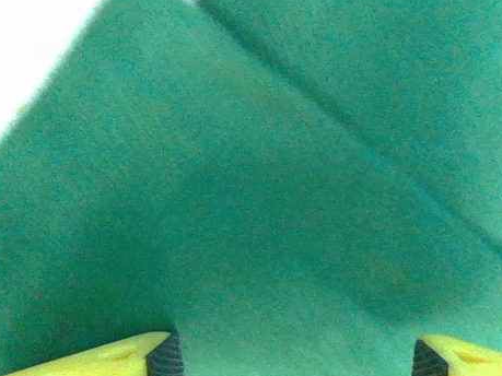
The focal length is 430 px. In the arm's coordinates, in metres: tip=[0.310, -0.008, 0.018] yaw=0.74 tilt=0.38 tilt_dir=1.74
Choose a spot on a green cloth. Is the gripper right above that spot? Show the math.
Green cloth: pixel (170, 188)
Spot straight below the gripper: (285, 336)
Error right in the picture ~ -0.026 m
Error up in the picture ~ 0.036 m
Picture right, in the arm's axes = (cos(yaw), sin(yaw)) = (cos(0.74), sin(0.74)) = (0.738, 0.674)
Picture up, in the arm's axes = (-sin(yaw), cos(yaw)) = (-0.674, 0.738)
Move = error right * picture right + error up * picture up = -0.026 * (0.738, 0.674) + 0.036 * (-0.674, 0.738) = (-0.043, 0.009) m
Goal = tip + move = (0.310, -0.008) + (-0.043, 0.009) = (0.267, 0.001) m
Length of the move = sqrt((-0.043)**2 + 0.009**2) = 0.044 m
Lined up (within 0.02 m)? 0.044 >= 0.02, so no
